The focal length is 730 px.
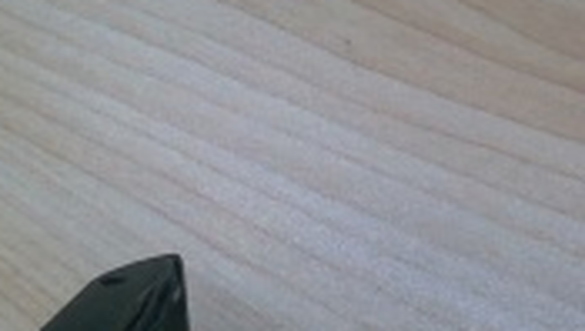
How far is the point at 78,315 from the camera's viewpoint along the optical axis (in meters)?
0.077

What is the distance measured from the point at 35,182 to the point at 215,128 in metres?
0.032

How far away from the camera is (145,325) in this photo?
77 millimetres

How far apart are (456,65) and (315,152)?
0.032 metres

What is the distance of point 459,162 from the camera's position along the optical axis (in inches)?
4.84

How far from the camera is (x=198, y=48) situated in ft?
0.474

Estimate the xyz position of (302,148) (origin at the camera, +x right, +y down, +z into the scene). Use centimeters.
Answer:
(0.2, -0.3, 12.8)

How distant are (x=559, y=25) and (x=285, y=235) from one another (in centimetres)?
6.9

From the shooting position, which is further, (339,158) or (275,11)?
(275,11)

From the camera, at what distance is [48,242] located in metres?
0.123

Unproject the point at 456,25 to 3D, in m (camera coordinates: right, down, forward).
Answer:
(0.032, -0.027, 0.142)

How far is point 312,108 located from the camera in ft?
0.437

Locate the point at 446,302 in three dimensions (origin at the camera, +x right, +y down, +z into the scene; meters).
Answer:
(0.024, 0.021, 0.108)

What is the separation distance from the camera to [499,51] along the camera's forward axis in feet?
0.448

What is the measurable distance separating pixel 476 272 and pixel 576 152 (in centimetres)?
3.0

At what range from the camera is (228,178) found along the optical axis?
126mm

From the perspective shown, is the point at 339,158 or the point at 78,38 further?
the point at 78,38

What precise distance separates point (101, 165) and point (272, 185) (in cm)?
3.0

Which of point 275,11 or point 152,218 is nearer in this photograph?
point 152,218

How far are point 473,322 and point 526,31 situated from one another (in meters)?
0.062

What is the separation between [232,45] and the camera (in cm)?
14.4
